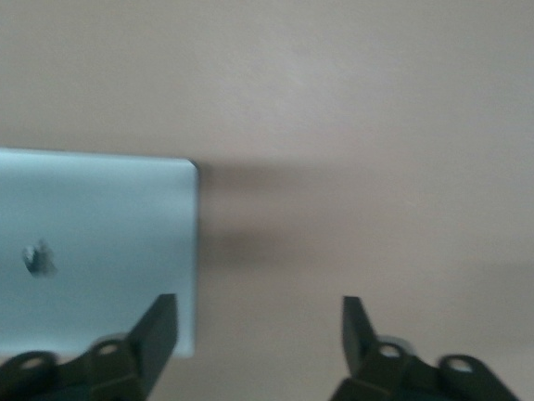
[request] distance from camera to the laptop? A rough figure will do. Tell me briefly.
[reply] It's roughly 0.36 m from the lens.
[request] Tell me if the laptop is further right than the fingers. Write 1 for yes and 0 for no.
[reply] 0
